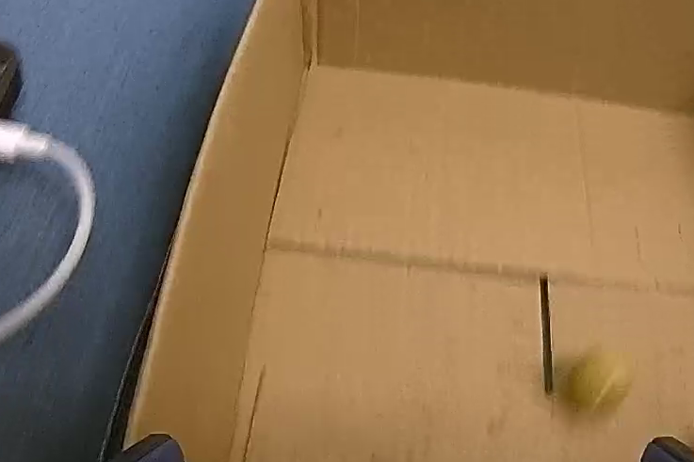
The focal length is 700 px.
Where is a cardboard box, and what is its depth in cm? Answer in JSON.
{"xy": [448, 118], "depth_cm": 38.4}
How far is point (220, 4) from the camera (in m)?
0.317
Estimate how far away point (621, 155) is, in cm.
38.3
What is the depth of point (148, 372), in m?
0.182
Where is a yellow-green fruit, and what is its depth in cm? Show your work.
Location: (595, 385)
Opposite edges: (573, 407), (622, 357)
Size in the image = √((622 − 573)² + (407 − 357)²) = 70 px
True size ≈ 3.1 cm
Depth = focal length × true size ÷ size in the image = 700 × 3.1 ÷ 70 = 31.0 cm
